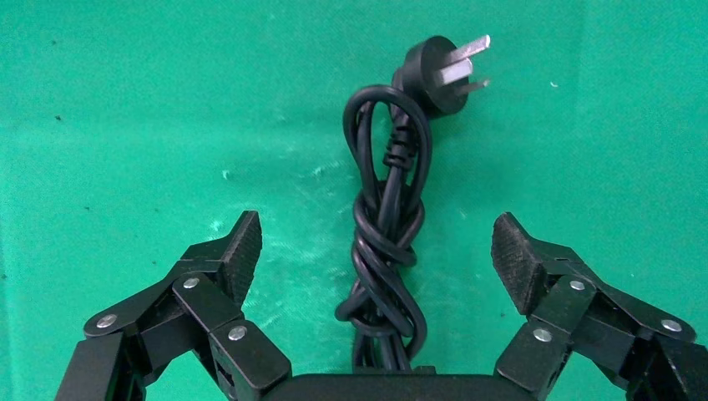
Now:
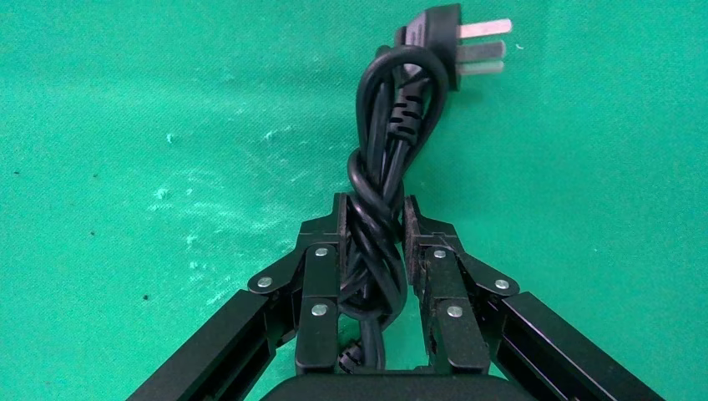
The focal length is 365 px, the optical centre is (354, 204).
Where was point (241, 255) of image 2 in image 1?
[292, 282]
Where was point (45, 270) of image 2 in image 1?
[111, 296]
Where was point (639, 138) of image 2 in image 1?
[674, 167]
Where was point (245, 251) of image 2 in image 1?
[296, 279]
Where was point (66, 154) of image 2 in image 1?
[131, 190]
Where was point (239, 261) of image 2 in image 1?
[290, 288]
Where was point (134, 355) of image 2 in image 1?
[191, 375]
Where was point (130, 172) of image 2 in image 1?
[189, 206]
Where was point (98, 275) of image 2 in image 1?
hidden
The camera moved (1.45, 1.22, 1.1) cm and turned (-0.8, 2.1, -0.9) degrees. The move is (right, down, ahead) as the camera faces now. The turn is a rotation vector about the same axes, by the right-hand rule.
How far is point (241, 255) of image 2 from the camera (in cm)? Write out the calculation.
In image 1: (292, 282)
Lens distortion: small
Without the rotation = (292, 282) rotated by (0.8, -2.1, 0.9) degrees = (277, 276)
Disparity in x = 277 − 241 = 36 px
Pixels from centre = 277 − 354 = -77 px
Depth = (focal length × move right − pixels from centre × move ahead) / disparity = (365 × 1.45 − (-77) × 1.1) / 36 = (529.25 − (-84.7)) / 36 = 613.95 / 36 = 17.1 cm
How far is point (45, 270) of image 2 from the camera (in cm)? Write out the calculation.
In image 1: (111, 296)
Lens distortion: small
Without the rotation = (111, 296) rotated by (0.8, -2.1, 0.9) degrees = (91, 289)
Disparity in x = 91 − 45 = 46 px
Pixels from centre = 91 − 354 = -263 px
Depth = (focal length × move right − pixels from centre × move ahead) / disparity = (365 × 1.45 − (-263) × 1.1) / 46 = (529.25 − (-289.3)) / 46 = 818.55 / 46 = 17.8 cm
